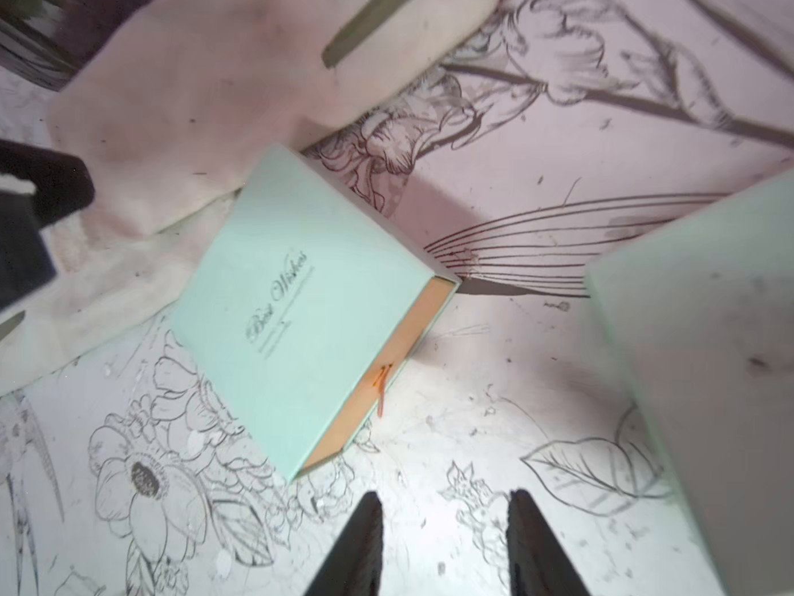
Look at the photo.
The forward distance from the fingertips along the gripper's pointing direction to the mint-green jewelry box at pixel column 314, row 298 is 6.7 centimeters.
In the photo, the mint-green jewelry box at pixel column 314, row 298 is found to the left of the gripper.
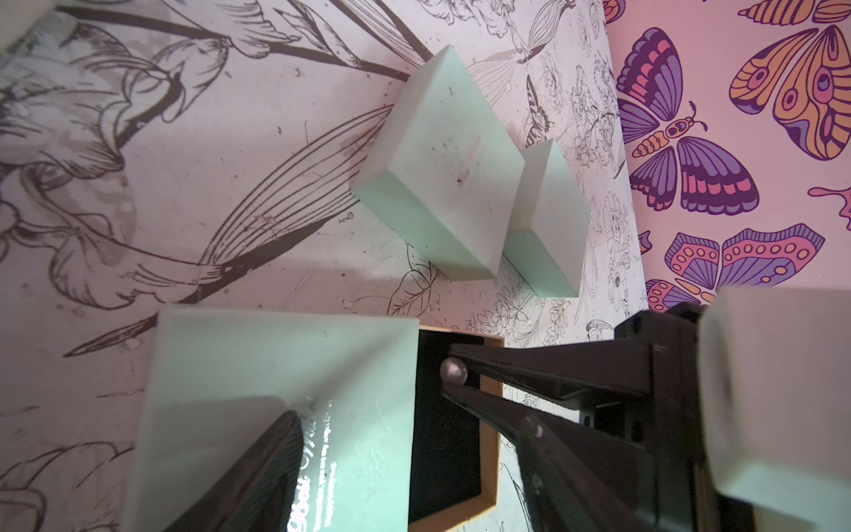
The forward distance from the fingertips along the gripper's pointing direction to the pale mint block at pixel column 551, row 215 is 15.9 centimeters.
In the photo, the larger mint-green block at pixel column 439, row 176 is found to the right of the gripper.
